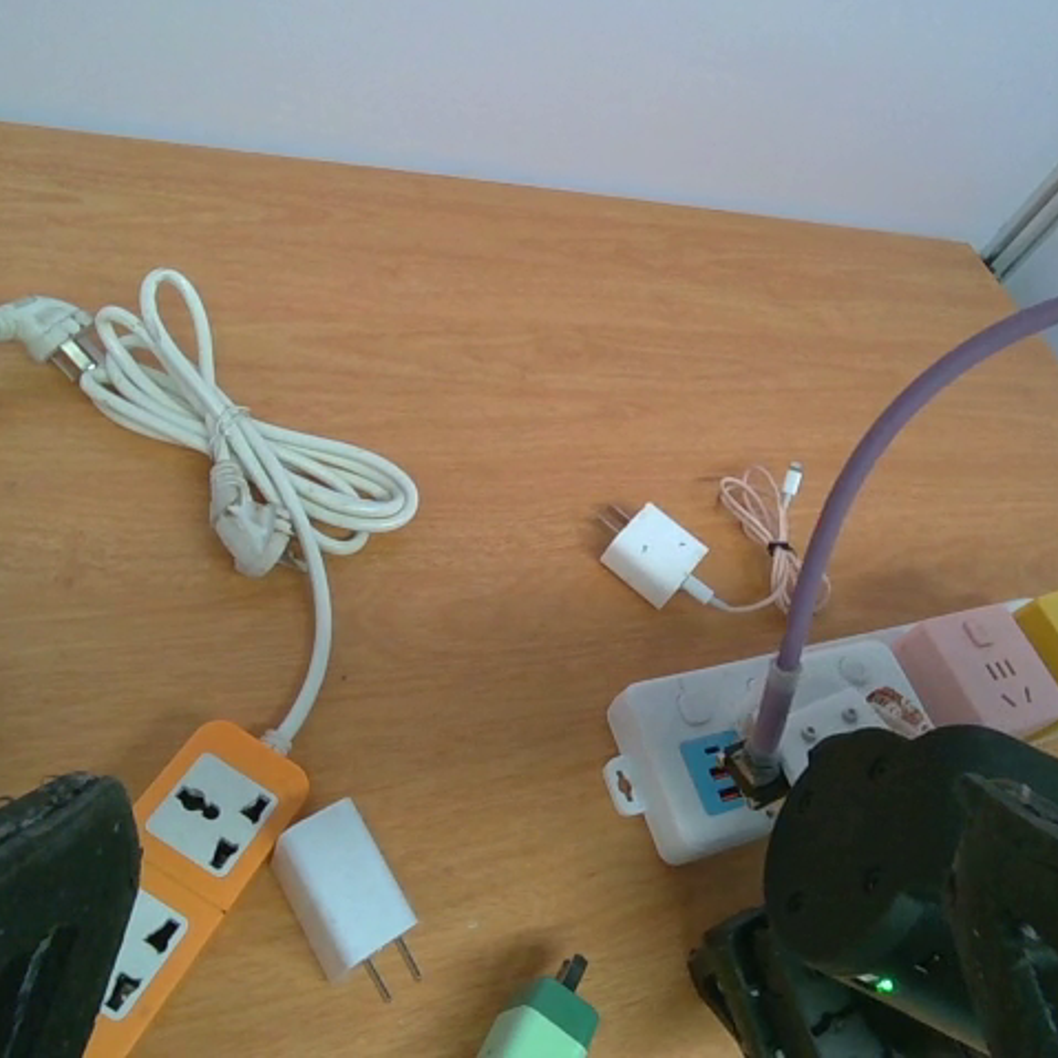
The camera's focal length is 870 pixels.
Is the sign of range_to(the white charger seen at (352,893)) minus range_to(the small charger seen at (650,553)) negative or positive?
negative
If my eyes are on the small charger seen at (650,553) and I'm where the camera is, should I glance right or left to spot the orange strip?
left
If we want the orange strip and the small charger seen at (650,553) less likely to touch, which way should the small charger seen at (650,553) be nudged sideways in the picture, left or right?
right
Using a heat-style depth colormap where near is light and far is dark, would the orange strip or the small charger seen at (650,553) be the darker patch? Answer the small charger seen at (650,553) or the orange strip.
the small charger
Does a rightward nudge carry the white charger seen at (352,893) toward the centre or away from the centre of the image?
toward the centre
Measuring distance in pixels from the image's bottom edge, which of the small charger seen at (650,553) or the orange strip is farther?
the small charger
